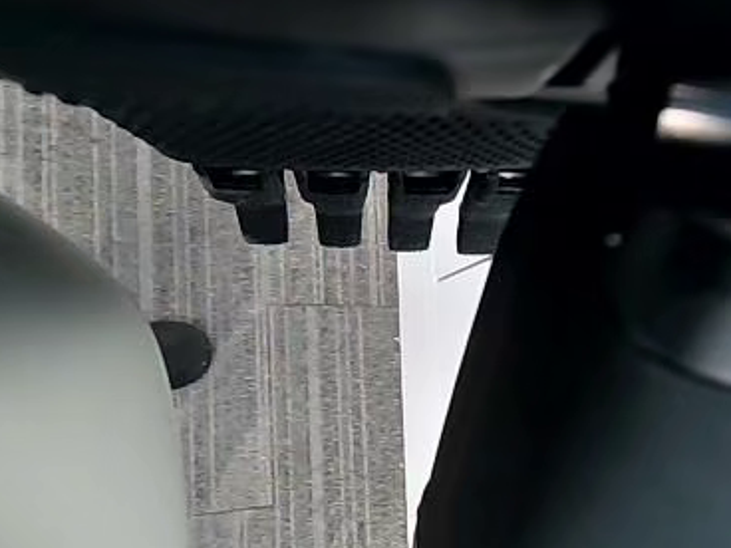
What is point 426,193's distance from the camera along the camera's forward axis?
0.11 m

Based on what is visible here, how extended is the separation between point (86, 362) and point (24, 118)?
0.59 metres

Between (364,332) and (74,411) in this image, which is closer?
(74,411)

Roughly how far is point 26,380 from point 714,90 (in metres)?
0.09

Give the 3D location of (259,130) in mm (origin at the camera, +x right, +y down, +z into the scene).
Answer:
(-13, -18, 77)

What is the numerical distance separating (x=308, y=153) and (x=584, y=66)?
42 millimetres

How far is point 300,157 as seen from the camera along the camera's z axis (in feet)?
0.29

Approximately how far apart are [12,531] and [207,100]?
0.06 meters

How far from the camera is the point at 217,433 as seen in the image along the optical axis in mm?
591

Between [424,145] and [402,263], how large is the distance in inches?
23.88

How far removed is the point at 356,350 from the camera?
0.66 metres

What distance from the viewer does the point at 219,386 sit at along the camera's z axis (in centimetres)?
60.1

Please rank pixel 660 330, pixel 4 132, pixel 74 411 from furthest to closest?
pixel 4 132, pixel 74 411, pixel 660 330

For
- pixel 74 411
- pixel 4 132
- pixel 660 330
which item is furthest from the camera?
pixel 4 132

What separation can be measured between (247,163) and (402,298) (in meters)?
0.59

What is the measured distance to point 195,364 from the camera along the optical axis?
591 millimetres

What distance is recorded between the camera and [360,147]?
0.266ft

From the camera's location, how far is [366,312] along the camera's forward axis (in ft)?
2.20

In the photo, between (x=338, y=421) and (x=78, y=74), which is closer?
(x=78, y=74)

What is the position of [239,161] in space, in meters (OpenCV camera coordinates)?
(-0.018, -0.016, 0.090)

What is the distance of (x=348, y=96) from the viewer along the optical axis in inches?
2.34

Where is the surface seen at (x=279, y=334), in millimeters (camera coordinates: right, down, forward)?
(-91, 65, 633)

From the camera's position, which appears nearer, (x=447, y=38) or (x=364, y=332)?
(x=447, y=38)
